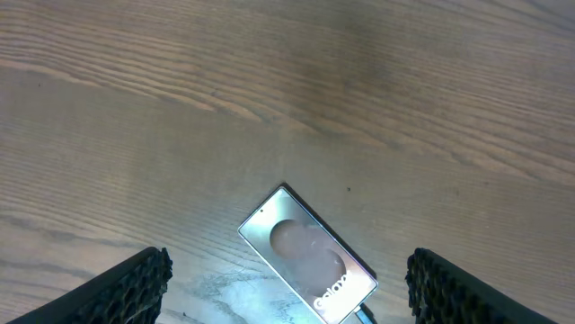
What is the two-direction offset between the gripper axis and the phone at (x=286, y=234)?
Left 0.004 m, then down 0.159 m
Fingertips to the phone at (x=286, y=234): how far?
About 0.260 m
